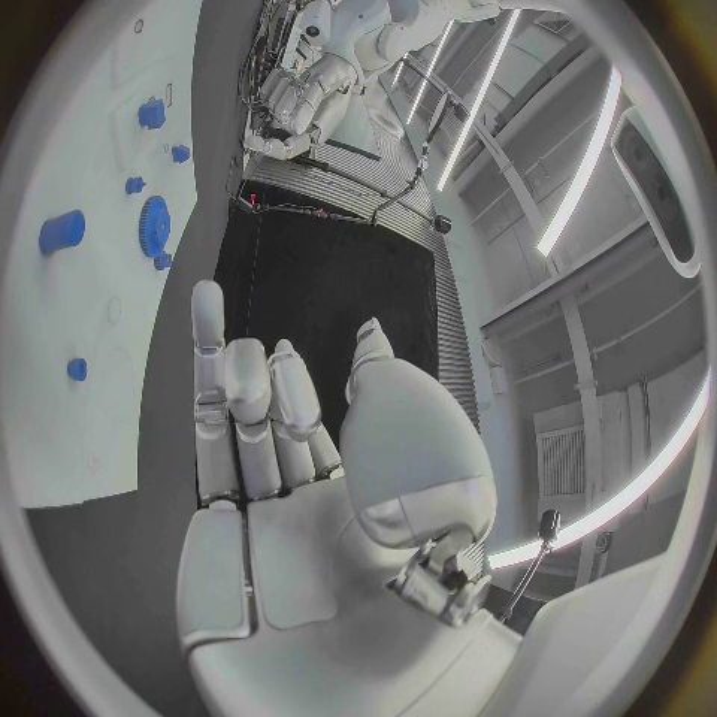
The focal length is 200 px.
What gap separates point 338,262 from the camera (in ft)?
3.446

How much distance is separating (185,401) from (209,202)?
0.364 m

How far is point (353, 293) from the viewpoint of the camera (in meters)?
1.083

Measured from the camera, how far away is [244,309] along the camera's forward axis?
31.53 inches

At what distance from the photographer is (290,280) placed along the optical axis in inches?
36.04

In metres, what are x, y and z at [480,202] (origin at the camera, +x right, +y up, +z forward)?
(2.011, 1.970, 2.439)

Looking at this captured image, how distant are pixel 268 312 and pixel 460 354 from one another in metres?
1.563

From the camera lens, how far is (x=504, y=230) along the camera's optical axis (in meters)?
2.215

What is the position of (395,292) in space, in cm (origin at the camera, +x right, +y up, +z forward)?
(27.1, 33.8, 123.7)

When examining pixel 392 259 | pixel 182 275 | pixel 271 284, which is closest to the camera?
pixel 182 275

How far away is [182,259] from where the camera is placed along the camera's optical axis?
271mm

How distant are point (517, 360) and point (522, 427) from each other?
68.1 centimetres

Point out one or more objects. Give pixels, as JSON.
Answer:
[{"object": "board", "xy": [75, 344]}]

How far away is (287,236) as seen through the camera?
92.1 cm

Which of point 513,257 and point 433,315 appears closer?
point 433,315

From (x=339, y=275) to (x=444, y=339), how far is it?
990mm

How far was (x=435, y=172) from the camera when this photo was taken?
241.8 centimetres

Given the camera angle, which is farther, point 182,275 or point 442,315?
point 442,315
